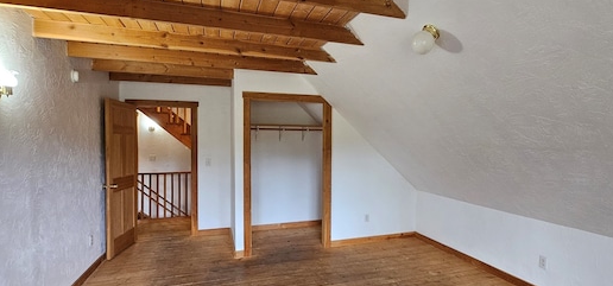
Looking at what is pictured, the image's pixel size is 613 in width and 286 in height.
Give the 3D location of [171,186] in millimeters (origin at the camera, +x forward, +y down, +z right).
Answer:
(6242, 881, -2693)

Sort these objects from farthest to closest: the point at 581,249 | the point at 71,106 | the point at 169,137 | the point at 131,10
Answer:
1. the point at 169,137
2. the point at 71,106
3. the point at 581,249
4. the point at 131,10

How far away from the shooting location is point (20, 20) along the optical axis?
7.05 feet

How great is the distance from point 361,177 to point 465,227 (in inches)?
54.2

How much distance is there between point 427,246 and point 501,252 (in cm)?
105

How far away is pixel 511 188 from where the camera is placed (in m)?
2.65

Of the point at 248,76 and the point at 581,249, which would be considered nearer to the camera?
the point at 581,249

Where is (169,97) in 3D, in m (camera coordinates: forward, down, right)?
(4.37, -0.63, -1.92)

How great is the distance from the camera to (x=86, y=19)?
235 centimetres

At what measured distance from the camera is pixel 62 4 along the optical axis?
185cm

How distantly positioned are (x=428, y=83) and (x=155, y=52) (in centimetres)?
257

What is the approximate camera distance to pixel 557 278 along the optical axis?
8.59ft

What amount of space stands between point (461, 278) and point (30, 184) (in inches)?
150

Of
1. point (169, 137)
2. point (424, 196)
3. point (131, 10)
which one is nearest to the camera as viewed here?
point (131, 10)

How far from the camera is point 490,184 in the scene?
2.84 m

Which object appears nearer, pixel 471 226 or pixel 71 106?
pixel 71 106

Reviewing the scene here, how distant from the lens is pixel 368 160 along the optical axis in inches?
165

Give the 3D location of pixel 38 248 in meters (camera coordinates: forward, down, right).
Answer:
(2.34, 0.78, -1.98)

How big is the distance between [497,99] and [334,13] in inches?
47.1

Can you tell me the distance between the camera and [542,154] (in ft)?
6.71

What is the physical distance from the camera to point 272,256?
3.71 m

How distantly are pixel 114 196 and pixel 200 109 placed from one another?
5.09 ft

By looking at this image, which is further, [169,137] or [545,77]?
[169,137]
